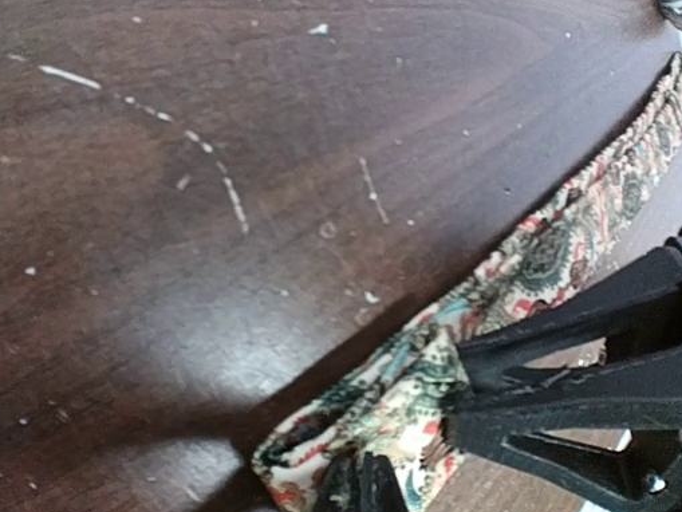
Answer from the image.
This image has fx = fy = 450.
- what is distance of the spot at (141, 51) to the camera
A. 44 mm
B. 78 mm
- B. 78 mm
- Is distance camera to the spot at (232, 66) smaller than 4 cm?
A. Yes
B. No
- B. No
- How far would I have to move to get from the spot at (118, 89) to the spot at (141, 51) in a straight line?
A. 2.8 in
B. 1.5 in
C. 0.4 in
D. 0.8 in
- C. 0.4 in
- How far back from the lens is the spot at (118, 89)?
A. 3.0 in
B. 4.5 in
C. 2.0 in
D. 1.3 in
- A. 3.0 in
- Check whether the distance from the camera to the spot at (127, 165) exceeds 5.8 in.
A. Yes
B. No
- B. No
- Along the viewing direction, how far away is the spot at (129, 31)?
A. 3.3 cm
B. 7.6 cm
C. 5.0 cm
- B. 7.6 cm
